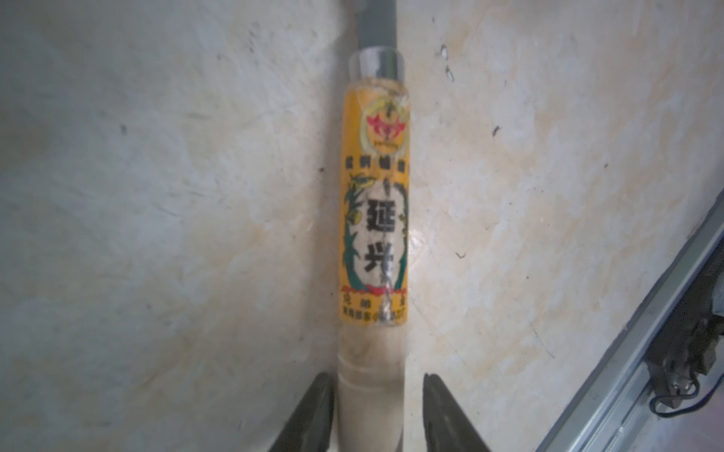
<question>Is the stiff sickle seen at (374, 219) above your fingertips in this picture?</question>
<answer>yes</answer>
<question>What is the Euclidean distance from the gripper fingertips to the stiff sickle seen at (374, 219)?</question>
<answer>6.1 cm</answer>
